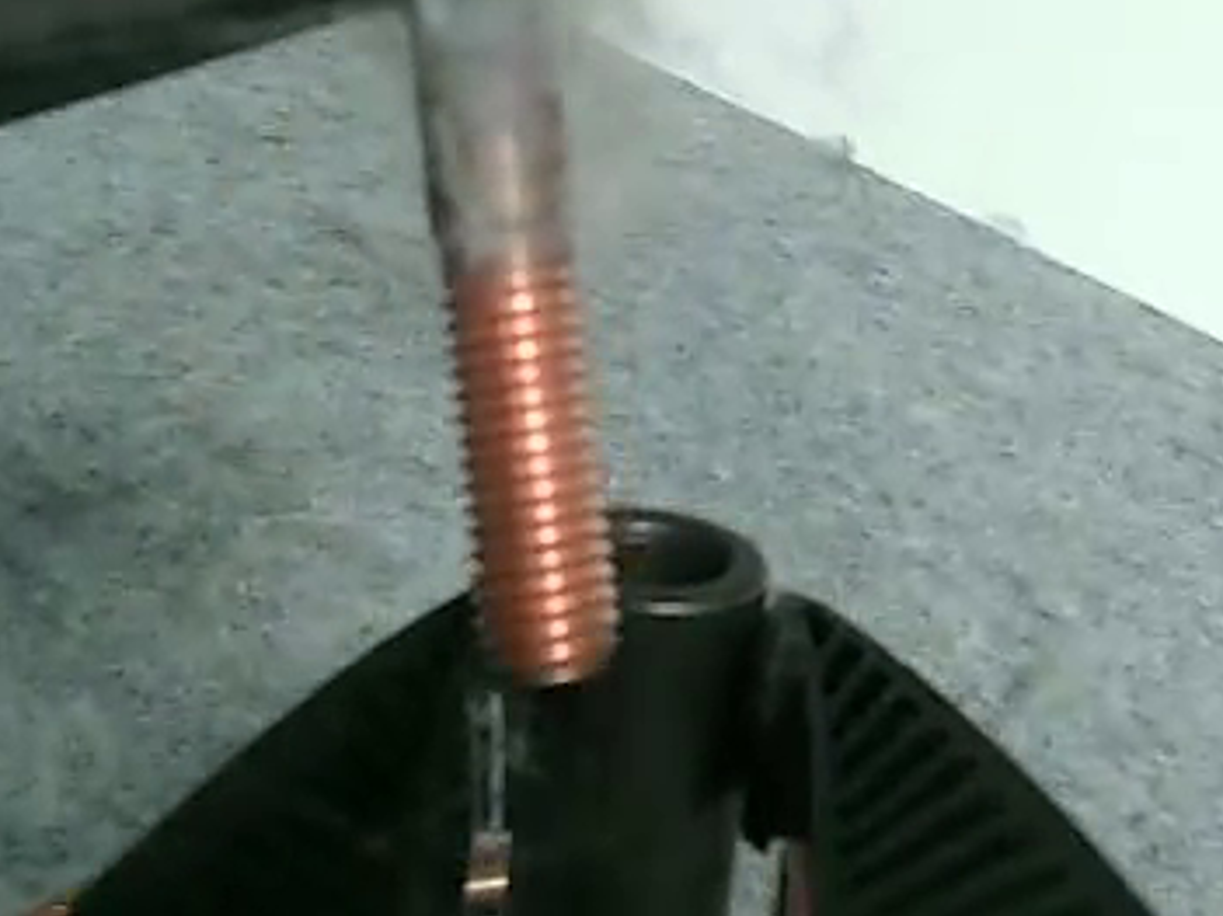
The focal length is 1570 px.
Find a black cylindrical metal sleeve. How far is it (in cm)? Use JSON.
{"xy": [628, 764], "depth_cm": 12.0}
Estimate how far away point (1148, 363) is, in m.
0.452
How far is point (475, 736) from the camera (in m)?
0.110
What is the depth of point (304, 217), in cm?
41.0
